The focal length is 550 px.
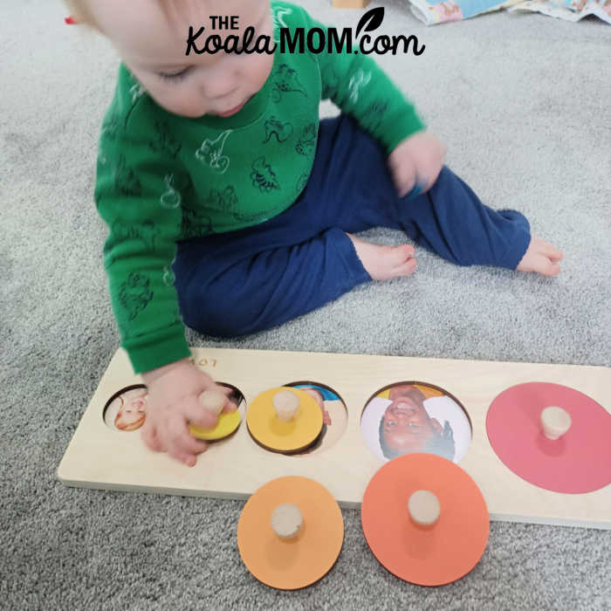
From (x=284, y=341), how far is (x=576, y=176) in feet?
1.80

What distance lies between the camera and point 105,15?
0.38 metres

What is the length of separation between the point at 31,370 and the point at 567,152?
87 cm

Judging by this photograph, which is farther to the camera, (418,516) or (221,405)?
(221,405)

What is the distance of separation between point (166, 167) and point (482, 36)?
103 centimetres

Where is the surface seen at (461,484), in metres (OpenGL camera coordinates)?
(0.14, -0.16, -0.49)

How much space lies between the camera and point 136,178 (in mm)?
524

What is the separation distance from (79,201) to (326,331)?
1.63 ft

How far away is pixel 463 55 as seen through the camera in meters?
1.21

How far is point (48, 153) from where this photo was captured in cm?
101

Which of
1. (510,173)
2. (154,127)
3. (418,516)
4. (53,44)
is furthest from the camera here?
(53,44)

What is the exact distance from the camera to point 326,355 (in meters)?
0.62

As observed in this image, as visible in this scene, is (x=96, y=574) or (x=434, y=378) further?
(x=434, y=378)

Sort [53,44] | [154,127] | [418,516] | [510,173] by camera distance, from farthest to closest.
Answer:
[53,44], [510,173], [154,127], [418,516]

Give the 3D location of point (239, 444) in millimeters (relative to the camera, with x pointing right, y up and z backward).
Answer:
(-65, -138, -542)

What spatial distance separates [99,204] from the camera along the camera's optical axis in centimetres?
53

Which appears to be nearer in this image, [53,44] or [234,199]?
[234,199]

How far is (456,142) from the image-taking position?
951 mm

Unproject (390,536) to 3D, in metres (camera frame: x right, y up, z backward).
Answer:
(0.07, -0.20, -0.47)

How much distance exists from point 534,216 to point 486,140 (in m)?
0.22

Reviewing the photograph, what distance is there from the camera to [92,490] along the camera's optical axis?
1.77ft

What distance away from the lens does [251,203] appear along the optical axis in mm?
630

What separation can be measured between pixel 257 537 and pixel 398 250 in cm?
40
